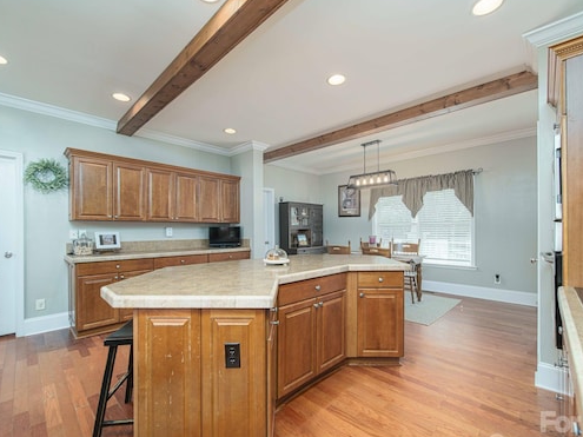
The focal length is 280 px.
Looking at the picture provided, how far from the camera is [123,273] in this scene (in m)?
3.18

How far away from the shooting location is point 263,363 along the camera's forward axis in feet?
4.18

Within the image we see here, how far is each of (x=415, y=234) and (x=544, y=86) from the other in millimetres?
3704

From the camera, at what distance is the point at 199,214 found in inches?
168

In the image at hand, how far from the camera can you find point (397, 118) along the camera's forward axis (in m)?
3.51

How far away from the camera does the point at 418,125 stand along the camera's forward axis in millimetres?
4077

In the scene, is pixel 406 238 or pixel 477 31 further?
pixel 406 238

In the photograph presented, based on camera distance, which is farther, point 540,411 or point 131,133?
point 131,133

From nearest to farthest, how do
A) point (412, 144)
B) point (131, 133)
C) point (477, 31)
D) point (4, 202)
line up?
1. point (477, 31)
2. point (4, 202)
3. point (131, 133)
4. point (412, 144)

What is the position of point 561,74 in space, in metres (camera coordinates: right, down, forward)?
(1.47, -0.78, 1.58)

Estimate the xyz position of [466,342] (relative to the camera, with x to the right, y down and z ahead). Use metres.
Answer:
(1.85, 1.31, 2.90)

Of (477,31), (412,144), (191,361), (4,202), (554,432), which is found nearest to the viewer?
(191,361)

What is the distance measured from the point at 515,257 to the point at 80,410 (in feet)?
18.5

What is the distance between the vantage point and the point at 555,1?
1.83m

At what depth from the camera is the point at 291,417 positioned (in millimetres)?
1748

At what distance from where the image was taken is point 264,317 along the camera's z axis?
1.30m

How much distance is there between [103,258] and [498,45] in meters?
4.23

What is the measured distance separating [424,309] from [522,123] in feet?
9.80

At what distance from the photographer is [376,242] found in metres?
5.90

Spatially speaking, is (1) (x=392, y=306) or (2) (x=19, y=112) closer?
(1) (x=392, y=306)

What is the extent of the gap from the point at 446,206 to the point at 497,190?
2.57 ft

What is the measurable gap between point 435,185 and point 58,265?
5.94 meters

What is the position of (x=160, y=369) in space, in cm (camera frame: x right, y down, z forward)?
(-60, 69, 122)
